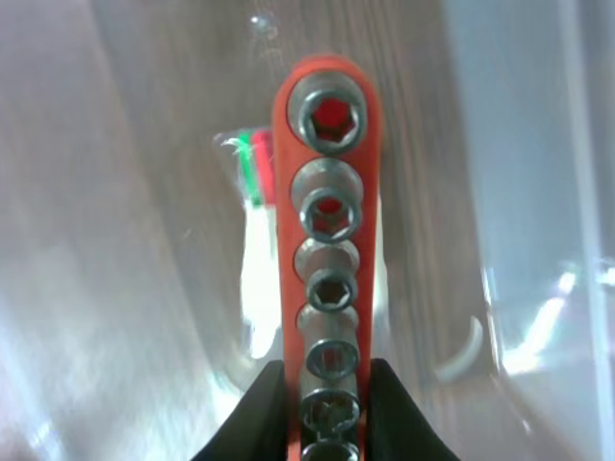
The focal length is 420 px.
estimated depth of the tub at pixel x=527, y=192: 0.21 m
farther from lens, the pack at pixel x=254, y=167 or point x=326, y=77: The pack at pixel x=254, y=167
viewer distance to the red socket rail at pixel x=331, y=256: 0.07 m
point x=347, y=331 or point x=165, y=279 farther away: Point x=165, y=279
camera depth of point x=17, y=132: 0.21 m
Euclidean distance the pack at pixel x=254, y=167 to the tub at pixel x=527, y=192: 0.14 m
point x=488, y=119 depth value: 0.20 m
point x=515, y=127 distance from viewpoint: 0.20 m
